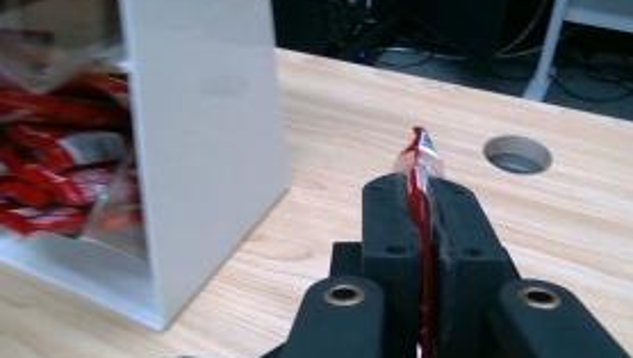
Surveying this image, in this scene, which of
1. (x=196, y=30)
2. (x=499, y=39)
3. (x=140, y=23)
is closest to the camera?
(x=140, y=23)

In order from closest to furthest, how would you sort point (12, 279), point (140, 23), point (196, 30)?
1. point (140, 23)
2. point (196, 30)
3. point (12, 279)

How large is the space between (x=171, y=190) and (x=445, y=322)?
0.578 feet

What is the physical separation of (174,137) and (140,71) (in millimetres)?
35

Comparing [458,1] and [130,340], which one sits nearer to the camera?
[130,340]

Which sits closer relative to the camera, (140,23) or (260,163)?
(140,23)

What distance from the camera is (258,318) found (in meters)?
0.256

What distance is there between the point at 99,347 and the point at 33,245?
0.094m

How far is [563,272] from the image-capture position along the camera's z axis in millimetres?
263

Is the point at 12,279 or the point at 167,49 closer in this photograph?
the point at 167,49

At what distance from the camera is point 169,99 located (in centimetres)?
21.7

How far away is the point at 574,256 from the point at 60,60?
26.7cm

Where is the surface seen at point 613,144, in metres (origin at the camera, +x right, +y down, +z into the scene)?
(0.227, -0.027, 0.355)

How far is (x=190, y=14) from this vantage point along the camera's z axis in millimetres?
215

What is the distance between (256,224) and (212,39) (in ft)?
0.387

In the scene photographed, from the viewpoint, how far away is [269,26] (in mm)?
267

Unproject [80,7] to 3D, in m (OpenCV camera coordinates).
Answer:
(-0.081, -0.059, 0.183)

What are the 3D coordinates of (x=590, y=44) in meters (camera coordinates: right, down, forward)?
(1.133, -0.557, 1.950)

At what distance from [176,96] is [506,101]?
0.295 meters

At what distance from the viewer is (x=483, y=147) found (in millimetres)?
364

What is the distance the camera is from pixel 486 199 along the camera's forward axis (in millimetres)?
315

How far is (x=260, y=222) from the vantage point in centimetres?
31.2

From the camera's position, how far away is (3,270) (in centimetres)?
29.5
